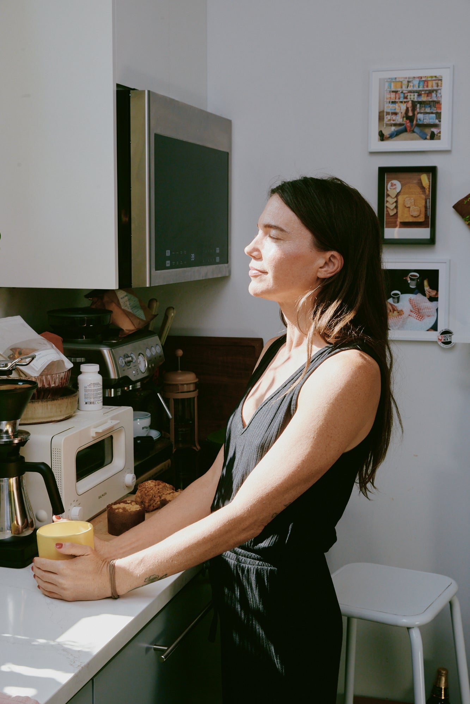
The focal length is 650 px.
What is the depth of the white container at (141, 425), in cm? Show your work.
Endpoints: (141, 411), (141, 436)
True size ≈ 7.4 cm
Size in pixels = 436 - 411 = 25 px
Depth = focal length * true size / size in pixels = 650 * 7.4 / 25 = 192.4 cm
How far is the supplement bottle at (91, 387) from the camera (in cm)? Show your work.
Endpoints: (89, 363), (90, 410)
True size ≈ 11.9 cm
Size in pixels = sqrt((90 - 89)^2 + (410 - 363)^2) = 47 px
Depth = focal length * true size / size in pixels = 650 * 11.9 / 47 = 164.6 cm
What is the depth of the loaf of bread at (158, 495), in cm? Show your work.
Endpoints: (135, 493), (180, 493)
True size ≈ 10.8 cm
Size in pixels = 180 - 135 = 45 px
Depth = focal length * true size / size in pixels = 650 * 10.8 / 45 = 156.0 cm
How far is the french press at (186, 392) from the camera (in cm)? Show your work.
Endpoints: (179, 349), (181, 447)
True size ≈ 34.7 cm
Size in pixels = sqrt((181 - 179)^2 + (447 - 349)^2) = 98 px
Depth = focal length * true size / size in pixels = 650 * 34.7 / 98 = 230.2 cm
